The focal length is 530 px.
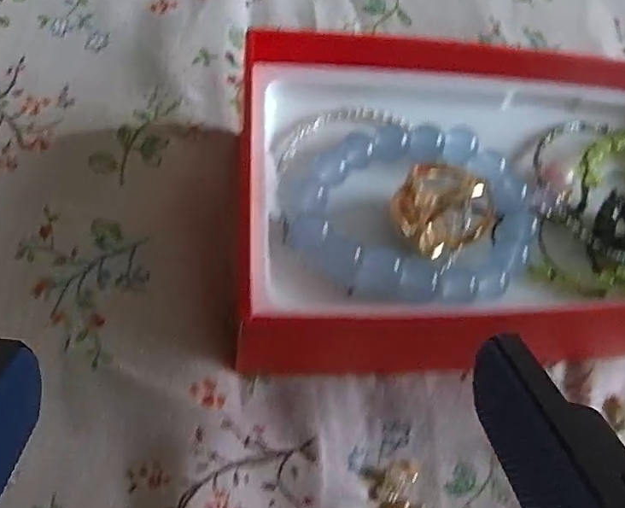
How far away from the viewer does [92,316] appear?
7.32 inches

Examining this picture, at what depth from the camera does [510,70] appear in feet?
0.64

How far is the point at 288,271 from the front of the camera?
16.8 centimetres

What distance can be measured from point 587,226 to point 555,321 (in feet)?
0.13

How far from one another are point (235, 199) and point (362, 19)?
4.01 inches

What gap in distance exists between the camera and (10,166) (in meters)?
0.20

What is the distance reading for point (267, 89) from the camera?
0.604 ft

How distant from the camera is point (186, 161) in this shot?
0.689 ft

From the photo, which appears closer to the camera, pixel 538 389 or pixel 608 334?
pixel 538 389

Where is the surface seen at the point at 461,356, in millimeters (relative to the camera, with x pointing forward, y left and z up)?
(183, -45, -32)

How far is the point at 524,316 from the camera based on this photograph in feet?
0.51

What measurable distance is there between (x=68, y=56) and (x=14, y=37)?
28mm

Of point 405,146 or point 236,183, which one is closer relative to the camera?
point 405,146

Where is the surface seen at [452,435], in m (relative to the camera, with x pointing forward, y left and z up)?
(0.189, -0.045, -0.059)

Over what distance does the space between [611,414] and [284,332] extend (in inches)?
5.02

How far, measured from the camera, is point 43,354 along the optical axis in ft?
0.59

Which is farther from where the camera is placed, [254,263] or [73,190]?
[73,190]

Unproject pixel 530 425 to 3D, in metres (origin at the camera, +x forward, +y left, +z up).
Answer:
(0.089, -0.034, -0.027)

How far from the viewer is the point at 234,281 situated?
198 mm

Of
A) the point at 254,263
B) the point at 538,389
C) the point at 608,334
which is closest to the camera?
the point at 538,389

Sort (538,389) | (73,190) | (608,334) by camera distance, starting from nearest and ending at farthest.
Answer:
1. (538,389)
2. (608,334)
3. (73,190)

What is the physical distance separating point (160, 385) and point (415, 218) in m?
0.09
